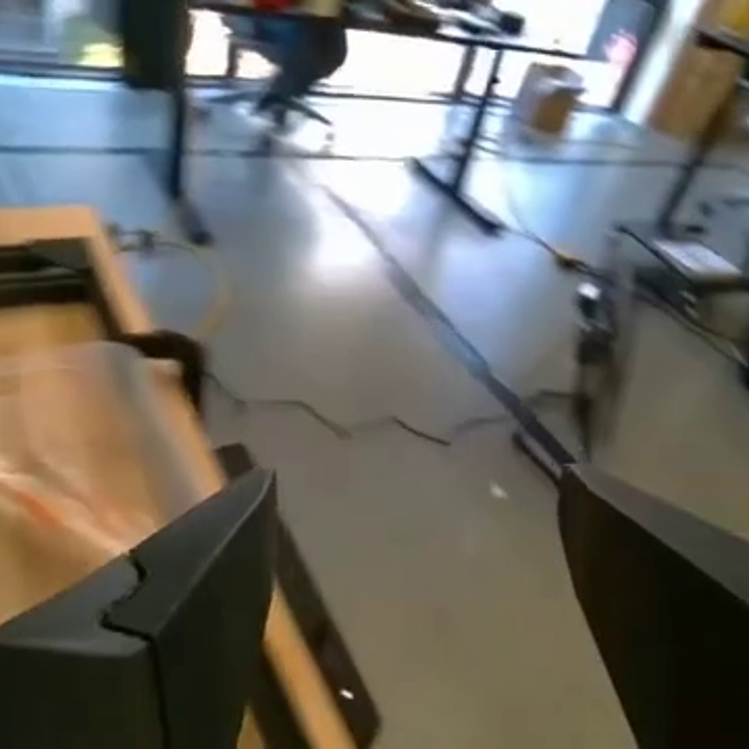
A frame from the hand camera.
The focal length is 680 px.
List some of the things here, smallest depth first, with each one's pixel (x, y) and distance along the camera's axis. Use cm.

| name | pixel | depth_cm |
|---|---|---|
| office chair | [304, 53] | 301.2 |
| cardboard box | [702, 80] | 507.3 |

